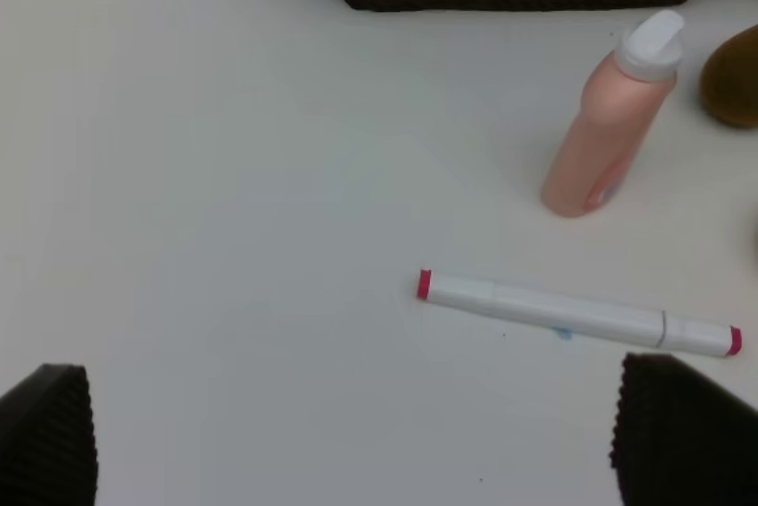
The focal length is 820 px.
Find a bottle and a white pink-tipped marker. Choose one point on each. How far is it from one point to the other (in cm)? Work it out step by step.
Bottle: at (608, 118), depth ≈ 38.7 cm
White pink-tipped marker: at (575, 312), depth ≈ 41.6 cm
Difference in the image plane ≈ 9.5 cm
Depth difference = 41.6 − 38.7 = 2.9 cm
Total distance = √(difference in the image plane² + depth difference²) = √(9.5² + 2.9²) = 9.9 cm
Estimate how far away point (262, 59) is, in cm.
53.4
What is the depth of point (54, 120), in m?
0.498
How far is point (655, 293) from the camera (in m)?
0.434
